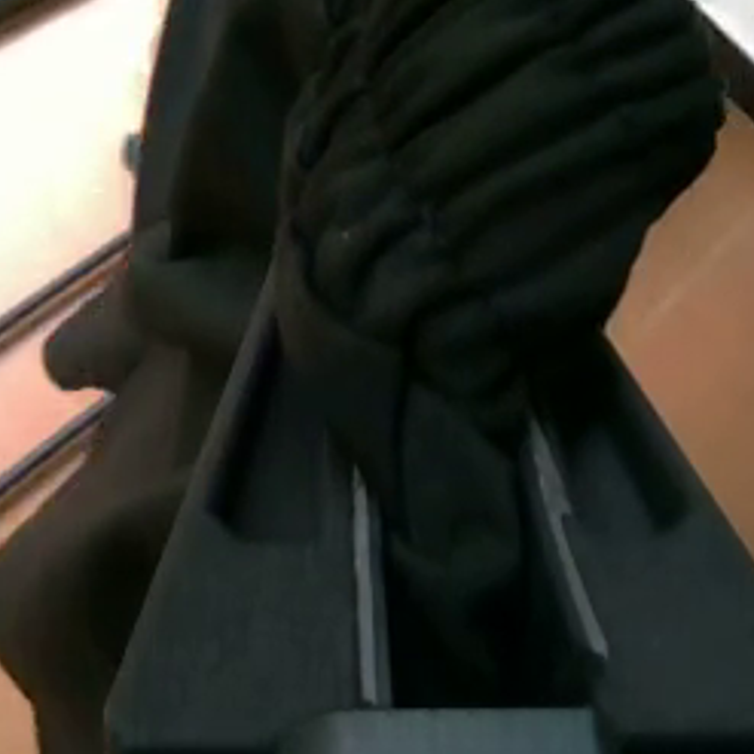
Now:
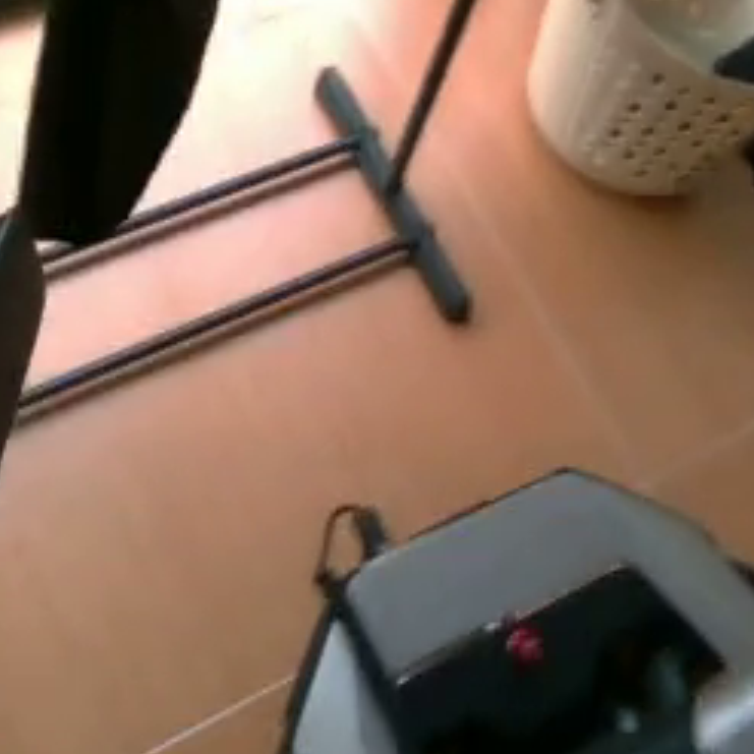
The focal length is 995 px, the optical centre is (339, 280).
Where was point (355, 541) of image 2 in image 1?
hidden
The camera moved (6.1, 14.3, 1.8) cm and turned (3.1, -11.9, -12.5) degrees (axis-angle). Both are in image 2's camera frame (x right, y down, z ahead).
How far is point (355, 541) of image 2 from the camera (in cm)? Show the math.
Same point in image 1: hidden, so can't triangulate
Depth ≈ 120.3 cm
